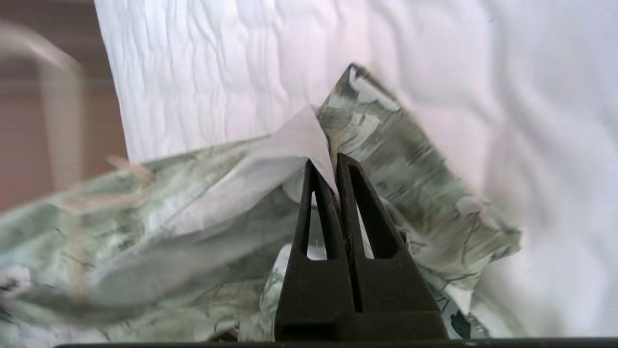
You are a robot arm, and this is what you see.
Roughly how far is the surface at 456,198 from the surface at 384,106 in the actual scene (millimeters)? Number only. 79
Order the surface at 570,284 and the surface at 384,106 by distance to the camera: which is closest? surface at 570,284
Length of the straight line joining the surface at 505,263 and the surface at 570,284 (millimeters)? Number only. 31
The surface at 593,331 and the surface at 580,317: distance (millimeters)? Number only. 8
depth of the surface at 456,198
(Unit: millimeters) Number only. 200
what is distance of the surface at 580,317 to the camera
(Unit: millimeters) Number only. 159
